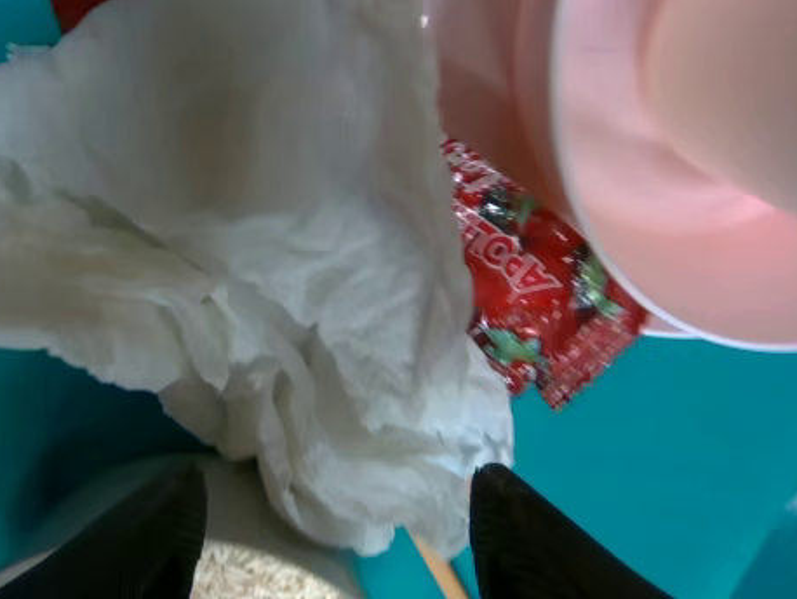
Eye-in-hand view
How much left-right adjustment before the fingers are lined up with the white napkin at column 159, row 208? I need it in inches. 1.4 inches to the left.
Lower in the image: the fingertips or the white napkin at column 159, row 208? The fingertips.
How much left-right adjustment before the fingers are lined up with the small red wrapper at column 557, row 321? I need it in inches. 1.9 inches to the right.
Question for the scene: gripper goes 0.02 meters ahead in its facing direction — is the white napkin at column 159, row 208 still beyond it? Yep.
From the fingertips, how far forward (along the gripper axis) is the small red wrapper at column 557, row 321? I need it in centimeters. ~3.5 centimeters.
